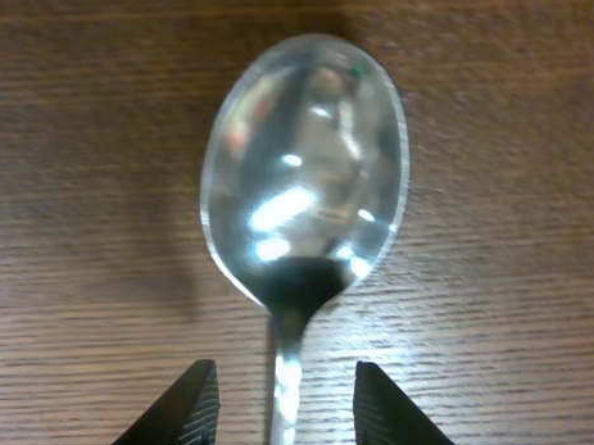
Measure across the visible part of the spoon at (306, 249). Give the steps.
Physical span ≈ 4.3 cm
Opposite edges: (200, 201), (365, 276)
Span in pixels = √((365 − 200)² + (276 − 201)²) = 181 px
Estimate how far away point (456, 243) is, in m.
0.102
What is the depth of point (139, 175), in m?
0.092
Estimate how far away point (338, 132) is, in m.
0.085
